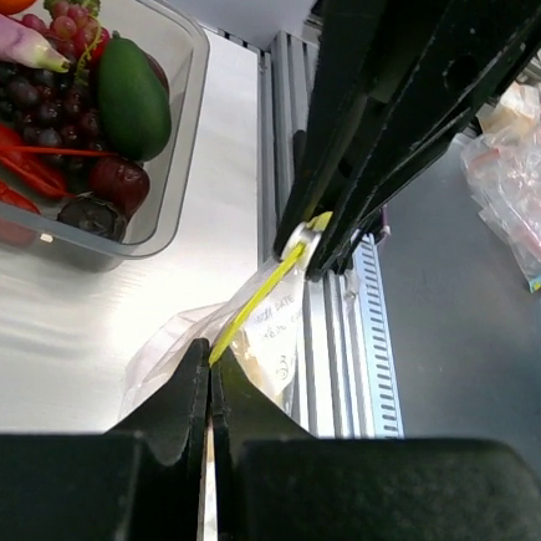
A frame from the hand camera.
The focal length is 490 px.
If an object sitting exactly at the photo's centre swapped places with the green avocado at (x=133, y=97), which way would that object move, left or right? Left.
If one arm comes in from the left edge of the photo and another from the right, which arm is nearer to the green avocado at (x=133, y=97), right or left? Left.
